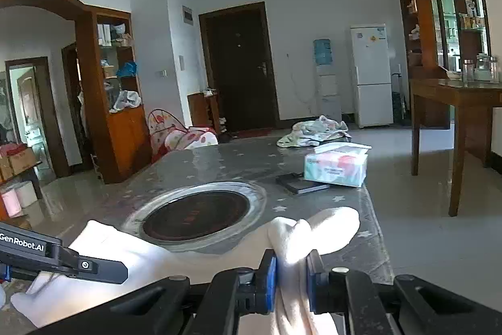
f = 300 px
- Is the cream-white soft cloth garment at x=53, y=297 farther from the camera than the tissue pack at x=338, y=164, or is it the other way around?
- The tissue pack.
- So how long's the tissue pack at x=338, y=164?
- 12.5 centimeters.
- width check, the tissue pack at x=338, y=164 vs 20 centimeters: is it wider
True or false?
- False.
